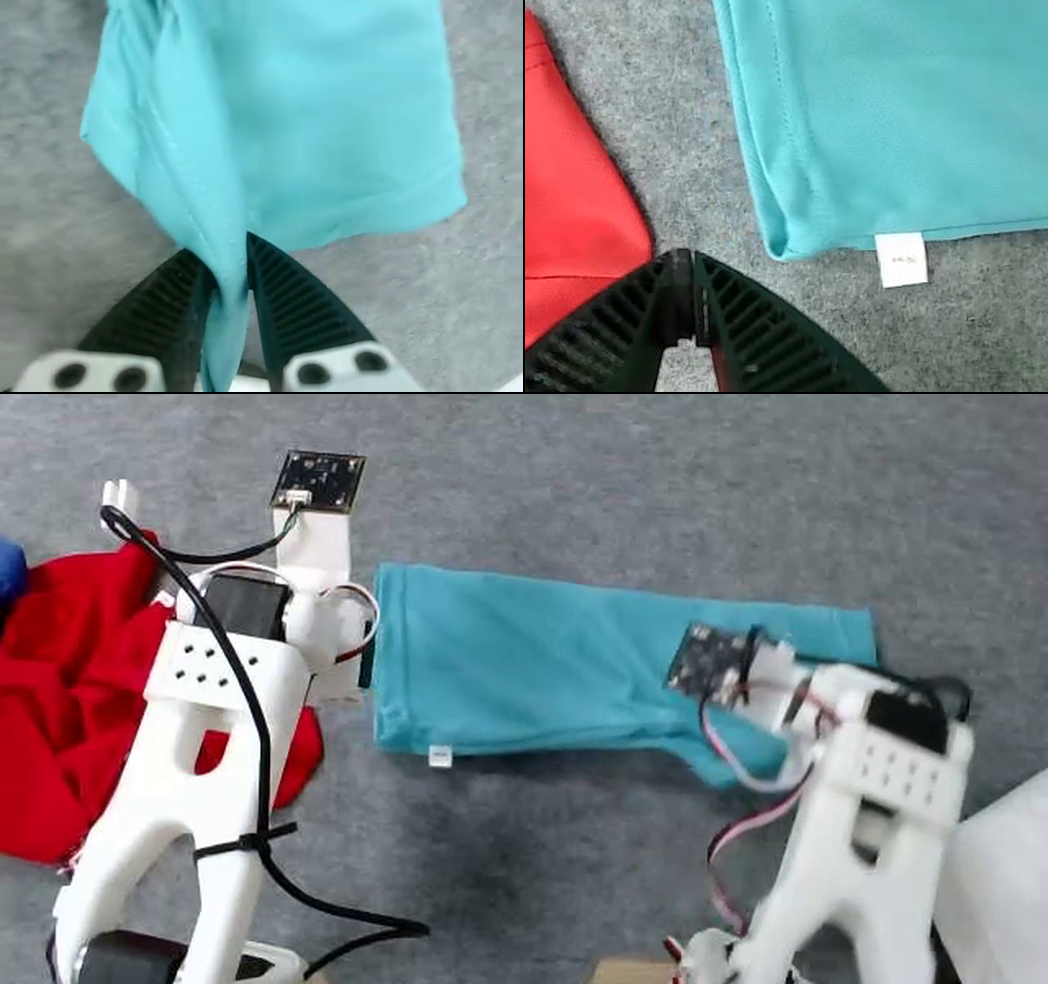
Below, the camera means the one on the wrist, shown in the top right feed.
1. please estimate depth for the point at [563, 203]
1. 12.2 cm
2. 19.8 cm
2
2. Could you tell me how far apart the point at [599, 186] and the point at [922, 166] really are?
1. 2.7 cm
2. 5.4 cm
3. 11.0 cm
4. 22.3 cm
3
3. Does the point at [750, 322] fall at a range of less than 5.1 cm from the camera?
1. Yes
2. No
2
